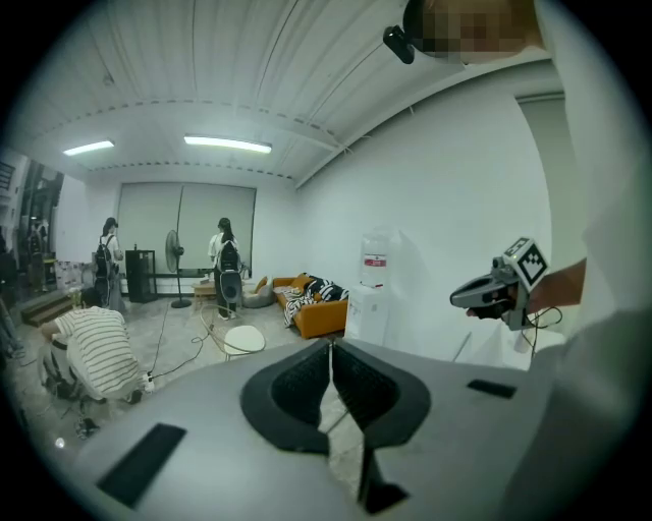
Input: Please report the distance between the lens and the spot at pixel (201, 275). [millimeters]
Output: Roughly 3000 mm.
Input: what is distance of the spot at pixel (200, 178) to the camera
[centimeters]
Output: Roughly 262.7 cm.
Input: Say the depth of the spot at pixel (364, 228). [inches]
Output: Roughly 72.3 in.
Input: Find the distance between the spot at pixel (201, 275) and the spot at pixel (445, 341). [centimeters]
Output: Roughly 443.1 cm.
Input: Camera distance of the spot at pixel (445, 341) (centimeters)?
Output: Roughly 98.4 cm.
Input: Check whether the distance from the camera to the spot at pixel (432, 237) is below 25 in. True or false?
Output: False.
